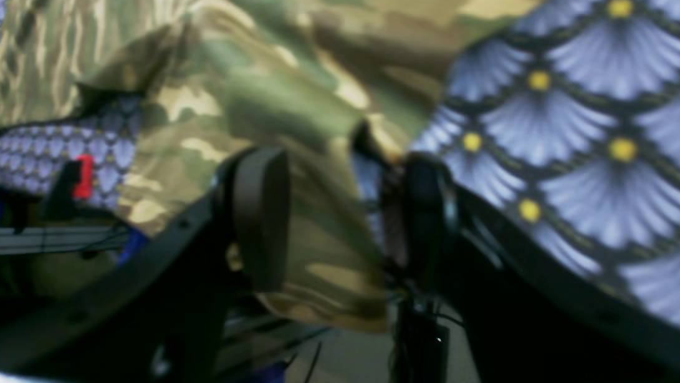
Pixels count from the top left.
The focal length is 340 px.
**Question:** What's the z-distance of the surface at (4,243) from the camera, in millimeters? Digits only.
**Answer:** 812

**Question:** What's the camera's distance to the surface at (604,204), in millimeters? Digits only.
**Answer:** 93

**Question:** Determine whether the surface at (297,81) is positioned at a distance of less than 200 millimeters from the camera.
**Answer:** Yes

**Question:** Camera distance of the surface at (27,60), in millimeters? Digits only.
**Answer:** 376

**Question:** The surface at (162,332) is how far from the camera, in millimeters? Digits only.
**Answer:** 67

**Question:** For this image, determine the depth of the surface at (122,63). Use millimeters. Digits only.
**Answer:** 206

